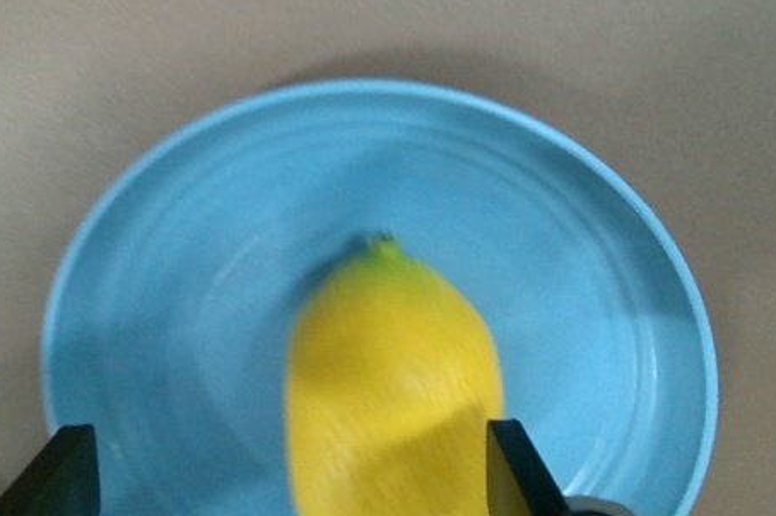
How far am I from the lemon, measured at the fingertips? 0.026 m in a straight line.
